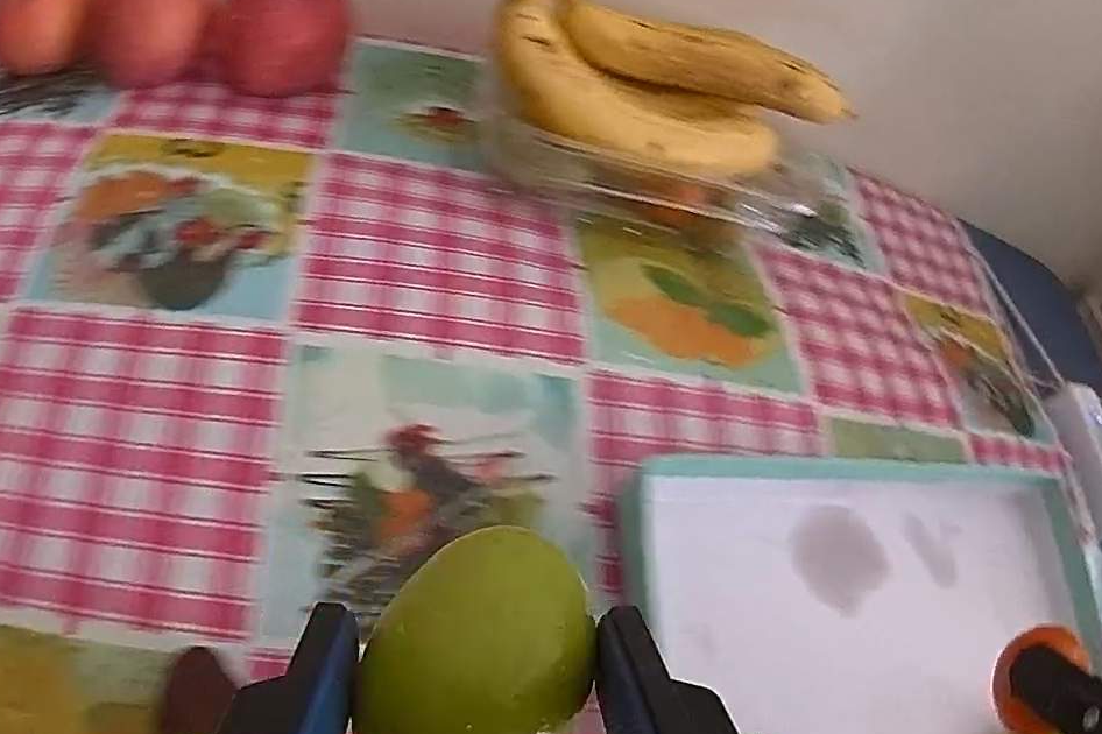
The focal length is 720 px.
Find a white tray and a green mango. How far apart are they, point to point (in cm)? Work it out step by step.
White tray: pixel (862, 488), depth ≈ 29.7 cm
Green mango: pixel (474, 684), depth ≈ 9.9 cm
Offset in the image plane ≈ 18.4 cm
Depth offset = 29.7 - 9.9 = 19.8 cm
Total distance = √(offset in the image plane² + depth offset²) = √(18.4² + 19.8²) = 27.0 cm
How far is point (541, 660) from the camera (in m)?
0.103
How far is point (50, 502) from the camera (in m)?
0.224
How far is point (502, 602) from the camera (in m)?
0.106
